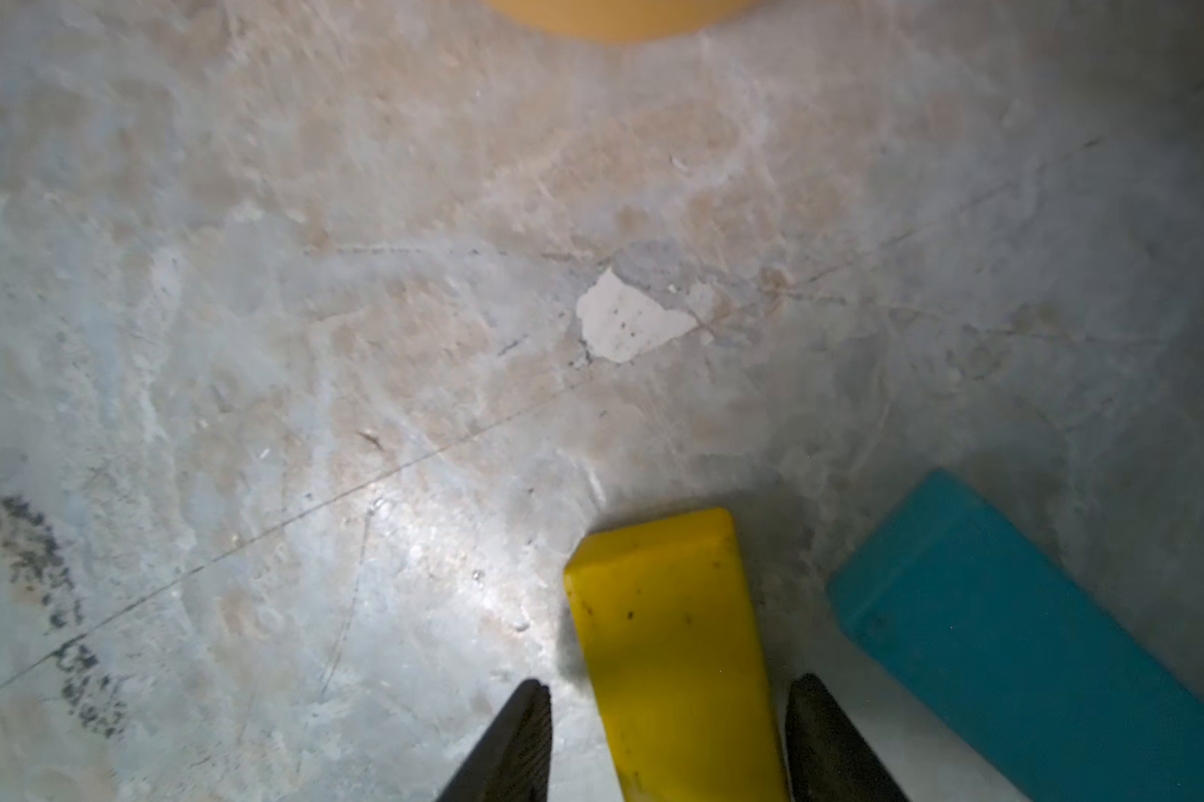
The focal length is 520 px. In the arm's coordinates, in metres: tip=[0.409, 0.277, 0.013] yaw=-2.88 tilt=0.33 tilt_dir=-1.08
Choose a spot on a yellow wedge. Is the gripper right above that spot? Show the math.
Yellow wedge: at (673, 631)
Going straight down, the gripper lands at: (655, 706)
Offset right in the picture ~ 0.003 m
Offset up in the picture ~ 0.019 m
Picture right, in the arm's axes = (cos(yaw), sin(yaw)) = (cos(-2.88), sin(-2.88)) = (-0.966, -0.259)
Picture up, in the arm's axes = (-sin(yaw), cos(yaw)) = (0.259, -0.966)
Move = offset right * picture right + offset up * picture up = 0.003 * (-0.966, -0.259) + 0.019 * (0.259, -0.966) = (0.002, -0.019) m
Target = tip + move = (0.409, 0.277) + (0.002, -0.019) = (0.411, 0.258) m
Distance to move = sqrt(0.002**2 + (-0.019)**2) = 0.019 m
Lined up (within 0.02 m)? 0.019 < 0.02, so yes
